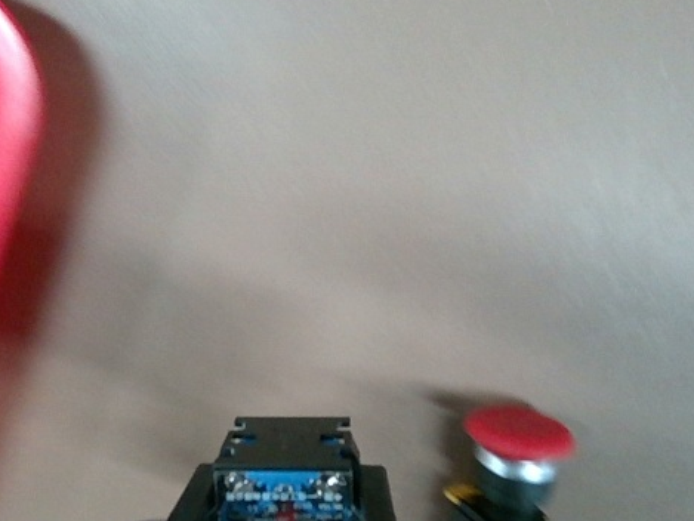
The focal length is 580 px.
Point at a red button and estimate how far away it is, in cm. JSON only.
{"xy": [514, 431], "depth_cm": 21.4}
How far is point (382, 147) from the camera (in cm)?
20.8
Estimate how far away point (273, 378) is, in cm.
23.4
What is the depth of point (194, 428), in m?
0.242
